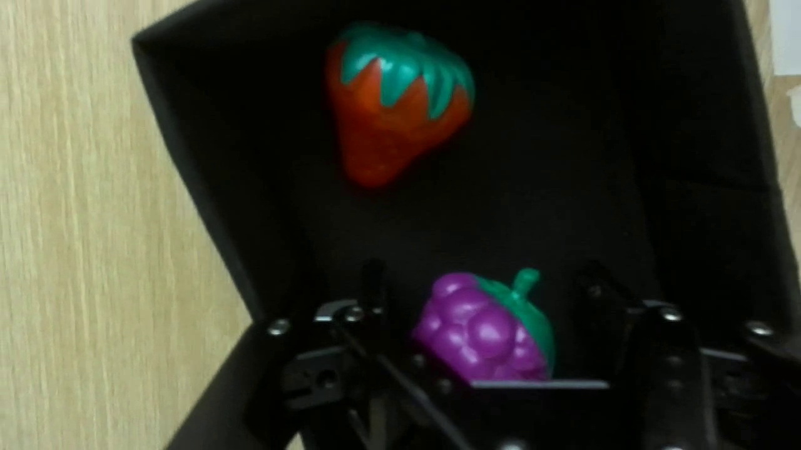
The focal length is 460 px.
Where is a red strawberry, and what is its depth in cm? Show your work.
Location: (394, 112)
Edge pixels: (333, 113), (473, 83)
Apparent size = sqrt((473 - 333)^2 + (113 - 83)^2) = 143 px
Physical size: about 3.9 cm
Depth = focal length * physical size / apparent size = 460 * 3.9 / 143 = 12.5 cm
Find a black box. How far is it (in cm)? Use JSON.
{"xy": [219, 169], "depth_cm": 12.4}
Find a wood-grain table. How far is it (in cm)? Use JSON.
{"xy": [94, 250], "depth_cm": 18.0}
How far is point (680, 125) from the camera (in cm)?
13.2
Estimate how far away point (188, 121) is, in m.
0.12
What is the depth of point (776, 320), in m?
0.12
